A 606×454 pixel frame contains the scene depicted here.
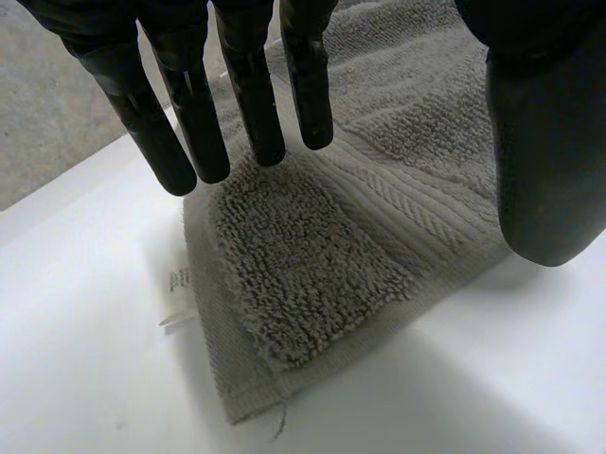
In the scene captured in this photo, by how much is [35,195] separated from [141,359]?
16.10 inches

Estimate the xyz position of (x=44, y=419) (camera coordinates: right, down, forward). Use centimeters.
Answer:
(-10.2, 7.5, 14.5)

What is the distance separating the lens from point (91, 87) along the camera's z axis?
45.8 centimetres

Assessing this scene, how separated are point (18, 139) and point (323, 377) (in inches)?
19.62

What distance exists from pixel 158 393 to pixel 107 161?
380 mm

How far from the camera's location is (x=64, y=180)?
1.475ft

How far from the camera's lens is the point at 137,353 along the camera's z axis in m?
0.151

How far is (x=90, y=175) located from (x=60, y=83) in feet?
0.400

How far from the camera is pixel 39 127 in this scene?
0.444 m

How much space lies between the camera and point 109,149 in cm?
47.0

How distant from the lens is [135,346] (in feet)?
0.508

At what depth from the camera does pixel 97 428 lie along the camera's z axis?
0.434ft

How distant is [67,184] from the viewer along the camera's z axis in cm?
43.0

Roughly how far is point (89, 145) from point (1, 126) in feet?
0.292

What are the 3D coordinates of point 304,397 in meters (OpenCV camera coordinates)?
(0.000, 0.050, 0.110)

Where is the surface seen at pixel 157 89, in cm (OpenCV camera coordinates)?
(-19.6, -18.9, 49.5)

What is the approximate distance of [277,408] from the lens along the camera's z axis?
4.33 inches
